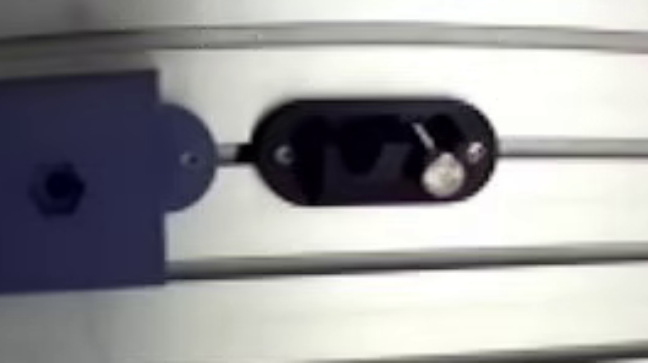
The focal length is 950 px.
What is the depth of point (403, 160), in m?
0.373
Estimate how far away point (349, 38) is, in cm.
38.9
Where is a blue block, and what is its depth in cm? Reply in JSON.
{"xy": [60, 185], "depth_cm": 33.0}
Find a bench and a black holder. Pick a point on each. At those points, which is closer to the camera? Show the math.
Bench: at (460, 332), depth ≈ 42.6 cm
Black holder: at (374, 150), depth ≈ 37.9 cm
Depths: 37.9 < 42.6
Answer: black holder
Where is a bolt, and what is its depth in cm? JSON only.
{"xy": [445, 172], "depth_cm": 35.3}
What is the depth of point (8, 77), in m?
0.375
